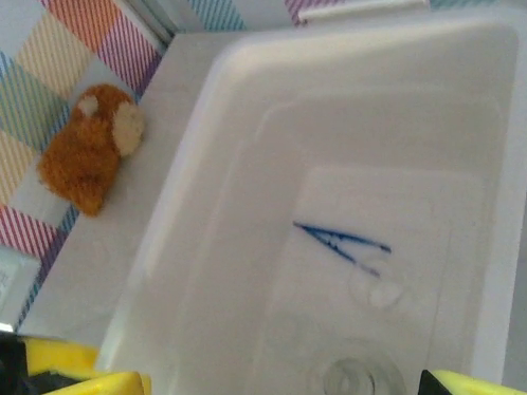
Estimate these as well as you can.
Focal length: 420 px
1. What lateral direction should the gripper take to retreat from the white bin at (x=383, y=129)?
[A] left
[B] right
A
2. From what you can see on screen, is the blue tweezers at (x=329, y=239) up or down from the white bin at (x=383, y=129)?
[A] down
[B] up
A
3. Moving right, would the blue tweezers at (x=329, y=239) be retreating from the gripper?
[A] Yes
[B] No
A
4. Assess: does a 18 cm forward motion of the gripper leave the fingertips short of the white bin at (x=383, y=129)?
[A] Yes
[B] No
A
